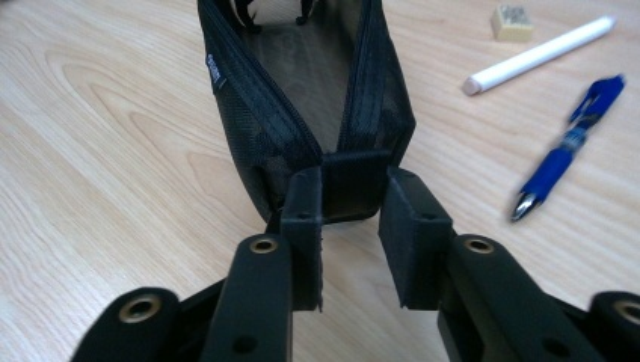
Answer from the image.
1. When you look at this picture and think about how far things are from the camera, which would you say is nearer, the surface at [47, 246] or the surface at [492, 263]?
the surface at [492, 263]
2. When you look at this picture and think about how far things are from the camera, which would you say is nearer, the surface at [58, 130] or the surface at [204, 210]?
the surface at [204, 210]
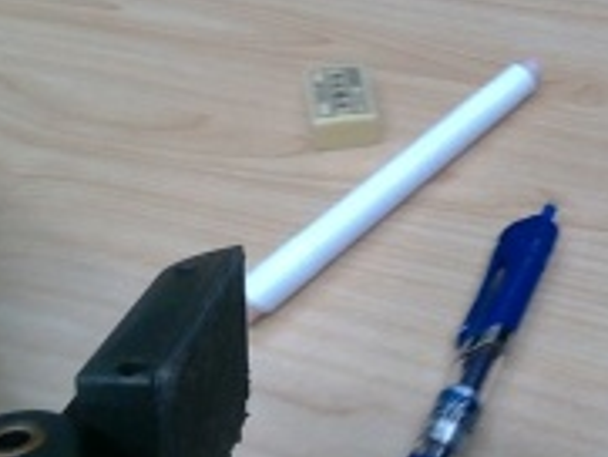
3. When you look at this picture and think about how far things are from the camera, which would you say is nearer, the surface at [317, 320] or the surface at [562, 21]?
the surface at [317, 320]
4. When you look at this picture and think about how far things are from the camera, which would you say is nearer, the surface at [146, 317] or the surface at [146, 8]?
the surface at [146, 317]
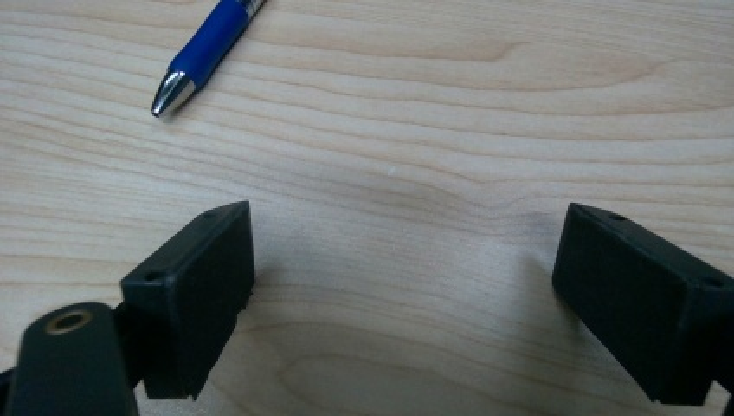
5. When you look at this picture and think about how far things are from the camera, which would you say is nearer, the surface at [641, 250] or the surface at [444, 42]?
the surface at [641, 250]
